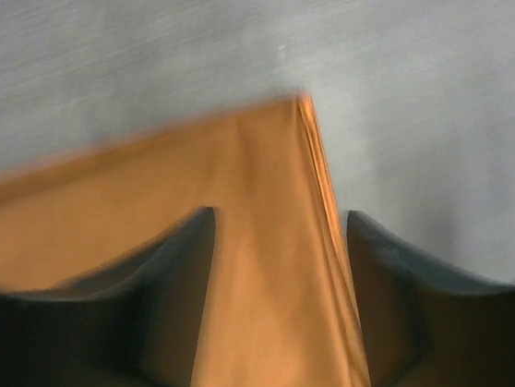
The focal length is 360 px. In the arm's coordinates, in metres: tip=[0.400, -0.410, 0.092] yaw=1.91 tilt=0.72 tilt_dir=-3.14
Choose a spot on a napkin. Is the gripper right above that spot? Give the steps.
Napkin: at (176, 188)
Spot straight below the gripper: (248, 179)
Offset right in the picture ~ -0.041 m
Offset up in the picture ~ -0.003 m
Picture right, in the arm's axes = (cos(yaw), sin(yaw)) = (cos(1.91), sin(1.91)) = (-0.333, 0.943)
Picture up, in the arm's axes = (-sin(yaw), cos(yaw)) = (-0.943, -0.333)
Move = offset right * picture right + offset up * picture up = -0.041 * (-0.333, 0.943) + (-0.003) * (-0.943, -0.333) = (0.016, -0.038) m
Target = tip + move = (0.400, -0.410) + (0.016, -0.038) = (0.416, -0.448) m
Length of the move = sqrt(0.016**2 + (-0.038)**2) = 0.041 m
Lined up (within 0.02 m)? 0.041 >= 0.02, so no
